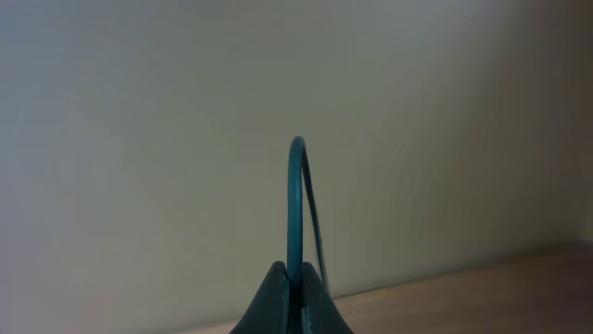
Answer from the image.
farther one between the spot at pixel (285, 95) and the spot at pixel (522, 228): spot at pixel (522, 228)
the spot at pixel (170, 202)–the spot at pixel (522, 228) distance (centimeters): 67.7
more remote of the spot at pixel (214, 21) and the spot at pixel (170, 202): spot at pixel (170, 202)
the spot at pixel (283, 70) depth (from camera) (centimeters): 41.8
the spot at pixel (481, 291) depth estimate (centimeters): 56.7
